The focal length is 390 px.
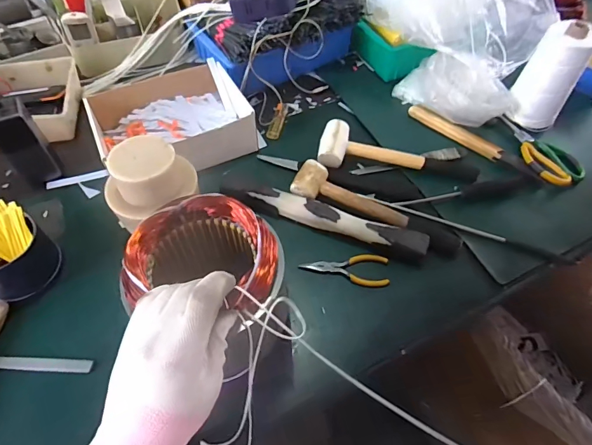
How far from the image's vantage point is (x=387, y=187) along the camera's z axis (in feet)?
2.115

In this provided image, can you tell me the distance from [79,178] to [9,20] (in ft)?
1.702

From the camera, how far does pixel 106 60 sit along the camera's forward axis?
801 mm

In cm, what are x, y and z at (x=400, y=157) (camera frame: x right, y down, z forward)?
(17.5, -10.9, 65.3)

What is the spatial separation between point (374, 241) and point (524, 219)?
0.823 feet

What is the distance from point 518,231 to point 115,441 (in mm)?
576

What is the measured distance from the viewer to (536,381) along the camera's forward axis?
773 millimetres

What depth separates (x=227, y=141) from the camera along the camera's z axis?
62.1cm

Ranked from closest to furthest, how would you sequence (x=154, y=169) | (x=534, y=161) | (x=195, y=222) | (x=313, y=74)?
(x=195, y=222)
(x=154, y=169)
(x=534, y=161)
(x=313, y=74)

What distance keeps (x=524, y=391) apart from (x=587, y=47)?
642mm

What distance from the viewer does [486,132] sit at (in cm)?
74.8

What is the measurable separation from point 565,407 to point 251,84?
0.860 m

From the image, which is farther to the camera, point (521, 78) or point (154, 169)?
point (521, 78)

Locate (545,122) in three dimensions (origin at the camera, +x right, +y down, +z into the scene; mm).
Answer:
(472, -189, 737)

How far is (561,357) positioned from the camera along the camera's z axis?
44.48 inches

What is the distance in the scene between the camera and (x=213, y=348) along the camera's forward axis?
12.13 inches

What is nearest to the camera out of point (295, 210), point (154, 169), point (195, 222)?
point (195, 222)

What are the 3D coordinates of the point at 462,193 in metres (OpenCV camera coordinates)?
(0.262, -0.046, 0.615)

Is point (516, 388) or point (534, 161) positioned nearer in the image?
point (534, 161)

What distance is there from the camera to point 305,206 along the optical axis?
1.901 ft

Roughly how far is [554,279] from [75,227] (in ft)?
3.680

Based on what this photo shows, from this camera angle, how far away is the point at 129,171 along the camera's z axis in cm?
46.0

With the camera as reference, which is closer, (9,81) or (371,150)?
(371,150)
